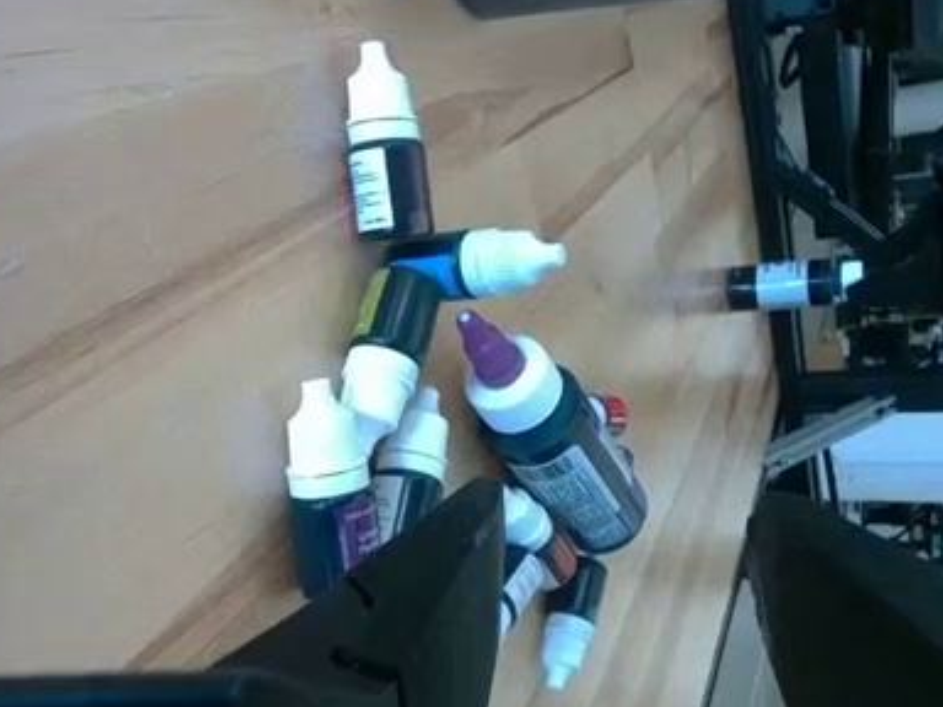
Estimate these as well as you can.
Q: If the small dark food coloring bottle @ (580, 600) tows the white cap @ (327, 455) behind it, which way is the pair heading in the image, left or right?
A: Right
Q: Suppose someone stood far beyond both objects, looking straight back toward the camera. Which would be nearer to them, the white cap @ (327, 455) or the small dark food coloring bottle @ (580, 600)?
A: The small dark food coloring bottle
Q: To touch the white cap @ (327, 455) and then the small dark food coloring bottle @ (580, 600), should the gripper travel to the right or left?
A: Right
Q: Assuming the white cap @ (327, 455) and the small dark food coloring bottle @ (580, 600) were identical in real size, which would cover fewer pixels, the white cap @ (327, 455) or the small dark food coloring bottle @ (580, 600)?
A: The small dark food coloring bottle
